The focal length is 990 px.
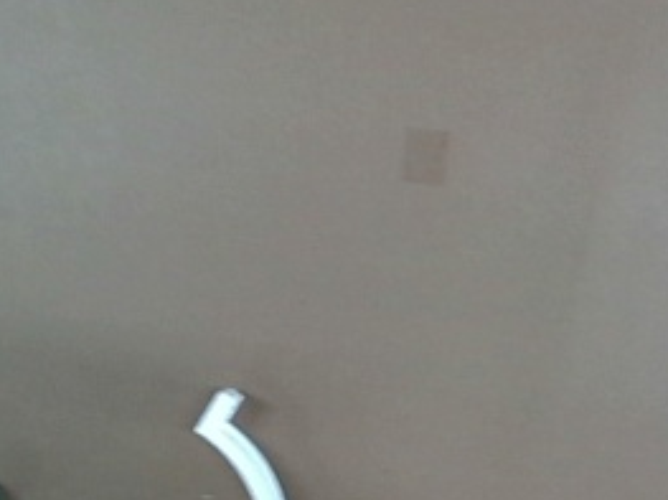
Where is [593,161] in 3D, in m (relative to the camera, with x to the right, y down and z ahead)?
(0.142, -0.049, 0.527)

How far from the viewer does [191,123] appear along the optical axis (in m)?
0.563

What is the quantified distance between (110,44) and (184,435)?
218mm

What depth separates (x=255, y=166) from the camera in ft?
1.827

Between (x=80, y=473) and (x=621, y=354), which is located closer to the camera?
(x=621, y=354)

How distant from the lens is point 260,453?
0.552m

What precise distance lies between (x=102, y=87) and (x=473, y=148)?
0.206 metres

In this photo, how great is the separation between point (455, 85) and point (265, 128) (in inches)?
4.20

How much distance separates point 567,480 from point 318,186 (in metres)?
0.212

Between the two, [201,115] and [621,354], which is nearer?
[621,354]

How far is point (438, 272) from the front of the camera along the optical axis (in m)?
0.539

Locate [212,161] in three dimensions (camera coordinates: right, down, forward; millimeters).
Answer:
(-64, -48, 561)

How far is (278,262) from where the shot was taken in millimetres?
553

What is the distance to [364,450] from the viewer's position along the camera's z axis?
543mm

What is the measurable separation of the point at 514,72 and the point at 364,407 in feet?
0.659

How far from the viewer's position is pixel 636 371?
0.520m

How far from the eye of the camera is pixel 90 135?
0.572 meters

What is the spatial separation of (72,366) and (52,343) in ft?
0.055

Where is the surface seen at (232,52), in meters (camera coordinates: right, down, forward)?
(-0.053, -0.107, 0.560)

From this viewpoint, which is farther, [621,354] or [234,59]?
[234,59]

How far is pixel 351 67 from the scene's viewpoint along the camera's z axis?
550 mm
